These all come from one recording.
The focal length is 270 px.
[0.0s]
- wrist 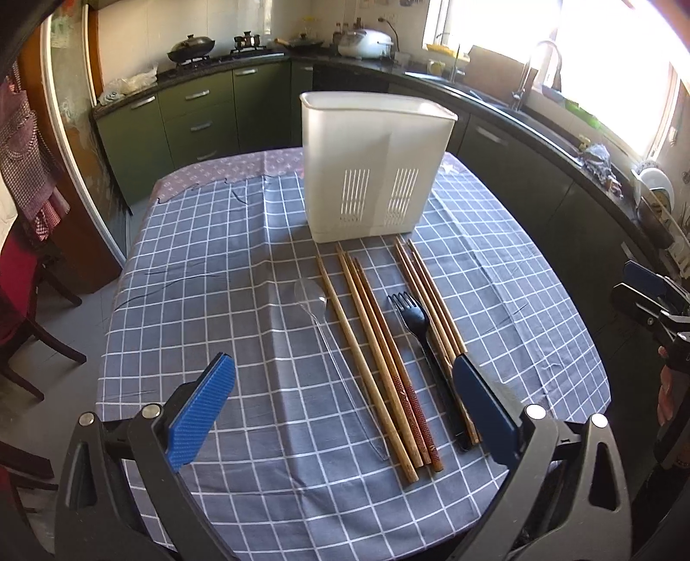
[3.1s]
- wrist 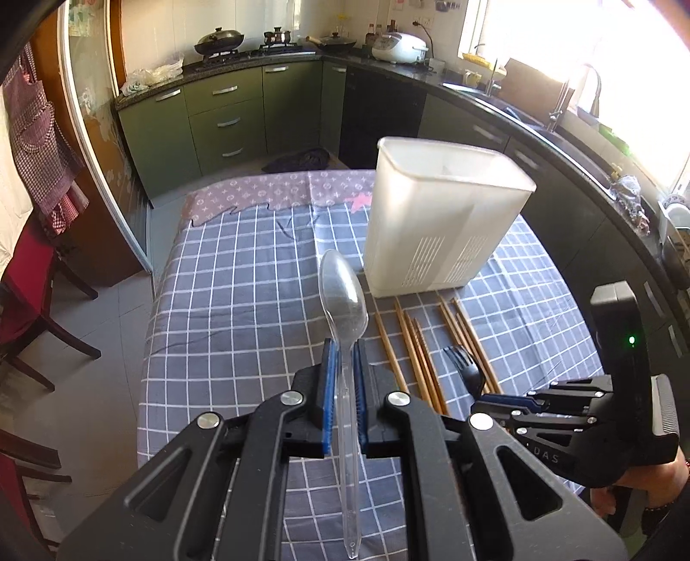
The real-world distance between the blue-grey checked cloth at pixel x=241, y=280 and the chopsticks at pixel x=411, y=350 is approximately twenty centimetres.
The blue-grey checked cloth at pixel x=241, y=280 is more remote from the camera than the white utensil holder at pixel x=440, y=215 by ten centimetres.
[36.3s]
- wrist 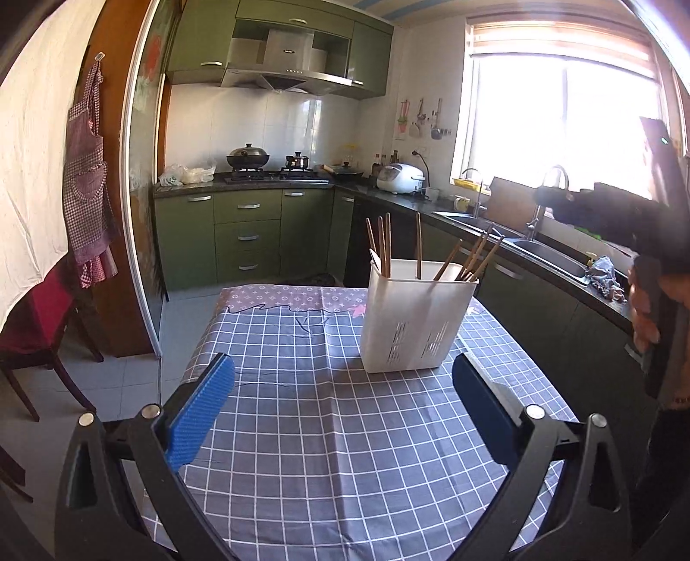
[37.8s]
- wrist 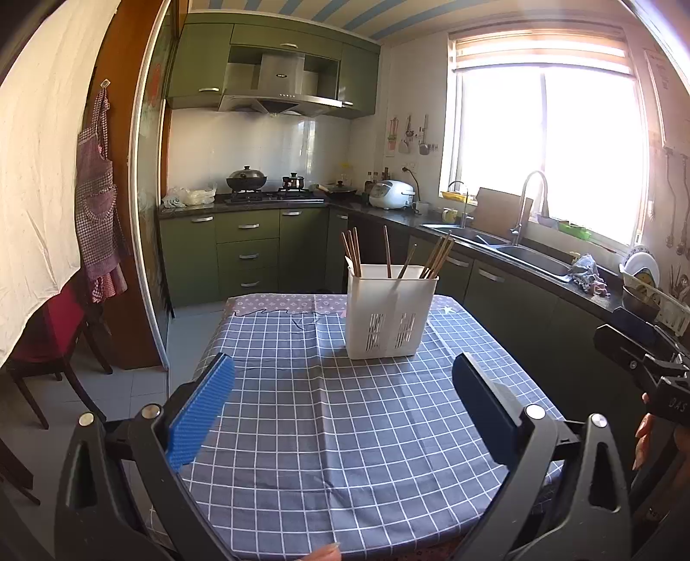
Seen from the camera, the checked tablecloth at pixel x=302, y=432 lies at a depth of thirty centimetres.
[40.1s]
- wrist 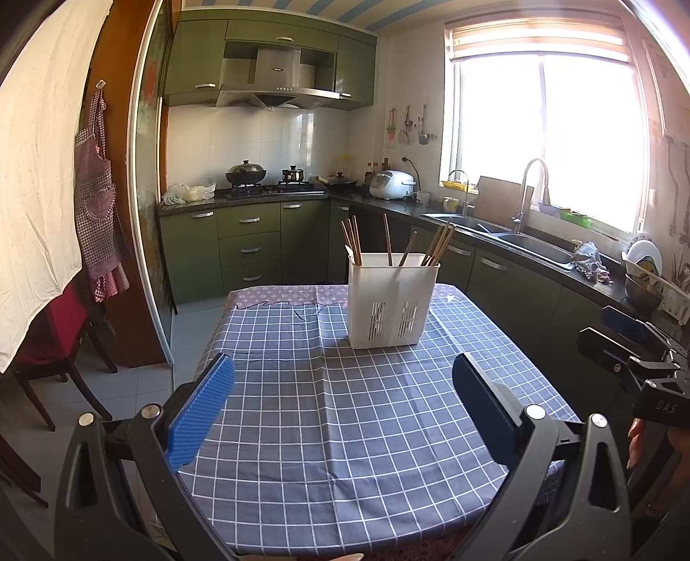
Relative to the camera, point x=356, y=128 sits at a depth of two hundred twenty-six centimetres.
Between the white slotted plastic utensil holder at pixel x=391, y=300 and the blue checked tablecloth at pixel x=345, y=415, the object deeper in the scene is the white slotted plastic utensil holder.
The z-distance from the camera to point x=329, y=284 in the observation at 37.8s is two hundred twenty-two centimetres.
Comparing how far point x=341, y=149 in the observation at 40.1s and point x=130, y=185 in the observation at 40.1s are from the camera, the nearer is point x=130, y=185 in the observation at 40.1s.
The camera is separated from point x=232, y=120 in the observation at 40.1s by one hundred eighty centimetres.
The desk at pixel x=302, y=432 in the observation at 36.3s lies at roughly twenty-seven centimetres from the camera.
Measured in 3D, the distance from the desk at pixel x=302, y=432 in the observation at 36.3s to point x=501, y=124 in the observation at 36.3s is one hundred eighty-nine centimetres.
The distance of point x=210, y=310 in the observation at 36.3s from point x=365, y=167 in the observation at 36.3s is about one hundred seventy-three centimetres.
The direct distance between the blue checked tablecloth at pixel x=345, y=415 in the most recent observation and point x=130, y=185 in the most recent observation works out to one hundred twenty-two centimetres.
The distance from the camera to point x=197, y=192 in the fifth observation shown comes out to one hundred sixty-six centimetres.
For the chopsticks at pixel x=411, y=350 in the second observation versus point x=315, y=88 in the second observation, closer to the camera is the chopsticks at pixel x=411, y=350 in the second observation.
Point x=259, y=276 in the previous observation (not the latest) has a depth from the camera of one hundred ninety-five centimetres.
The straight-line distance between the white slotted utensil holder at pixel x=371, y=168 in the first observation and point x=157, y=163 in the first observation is one hundred sixty-nine centimetres.
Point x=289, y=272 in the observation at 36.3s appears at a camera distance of two hundred four centimetres.
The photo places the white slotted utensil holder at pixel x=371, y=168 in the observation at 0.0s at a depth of twenty-three centimetres.
